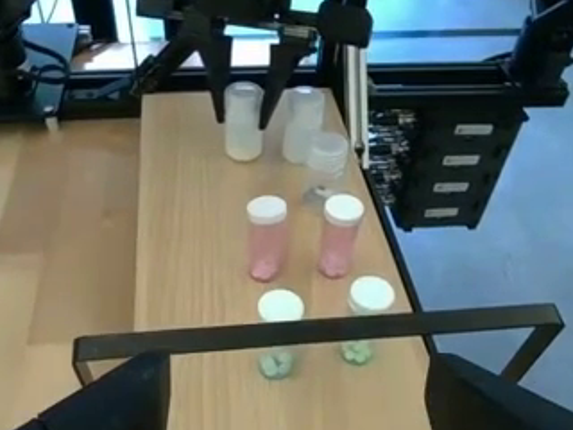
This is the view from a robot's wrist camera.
Prompt: tell me up or down in the wrist image to point at the white-capped round bottle at (240, 94)
Response: up

Prompt: Say whether the arm needs to shift left or right to align with the white-capped round bottle at (240, 94).
Response: left

Prompt: The ribbed white cap at (282, 303): how far in front of the fingers, along the direction the hand points?
Response: 21.8 centimetres

Prompt: I need to center on the translucent bottle at (373, 292). Shift left or right?
Response: right

Prompt: Along the approach vector, what's the offset from the TCP to the translucent bottle at (373, 292)?
Response: 22.6 centimetres

Prompt: What is the forward (approach-axis) distance from the jaw tips to the white-capped round bottle at (240, 94)?
Response: 43.0 centimetres

